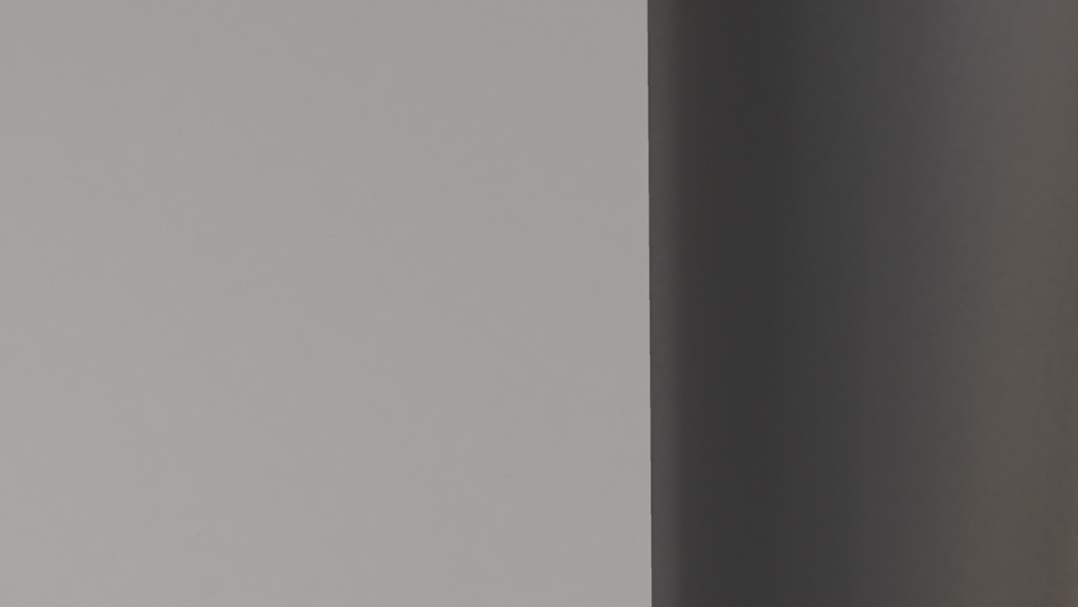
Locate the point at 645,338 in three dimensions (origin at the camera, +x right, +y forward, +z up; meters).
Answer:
(0.089, 2.495, -0.029)

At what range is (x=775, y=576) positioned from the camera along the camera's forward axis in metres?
0.420

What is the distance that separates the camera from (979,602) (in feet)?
1.382

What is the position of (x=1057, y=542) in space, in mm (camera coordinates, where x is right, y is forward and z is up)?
(74, 427, -34)

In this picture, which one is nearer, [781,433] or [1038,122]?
[1038,122]

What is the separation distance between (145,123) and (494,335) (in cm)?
45.7

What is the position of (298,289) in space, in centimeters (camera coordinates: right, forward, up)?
(-20.5, 254.6, 1.2)

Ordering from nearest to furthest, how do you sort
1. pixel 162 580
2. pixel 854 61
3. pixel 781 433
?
pixel 854 61 → pixel 781 433 → pixel 162 580

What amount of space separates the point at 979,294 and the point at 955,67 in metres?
0.035

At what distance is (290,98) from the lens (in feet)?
9.156

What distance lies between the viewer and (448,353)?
2.476 meters

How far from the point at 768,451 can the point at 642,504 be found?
1918 mm

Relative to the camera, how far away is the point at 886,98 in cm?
37.2

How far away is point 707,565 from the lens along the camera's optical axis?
43.0 centimetres

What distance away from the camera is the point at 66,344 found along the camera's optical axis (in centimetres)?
247.9

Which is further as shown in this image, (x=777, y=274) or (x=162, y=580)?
(x=162, y=580)

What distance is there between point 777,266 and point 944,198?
2.5 centimetres

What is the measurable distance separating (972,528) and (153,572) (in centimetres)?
187.9

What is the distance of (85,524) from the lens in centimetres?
229.5

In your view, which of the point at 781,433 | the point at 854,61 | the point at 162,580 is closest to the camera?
the point at 854,61

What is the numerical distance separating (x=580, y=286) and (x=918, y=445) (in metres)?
2.151

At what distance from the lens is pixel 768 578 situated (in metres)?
0.421
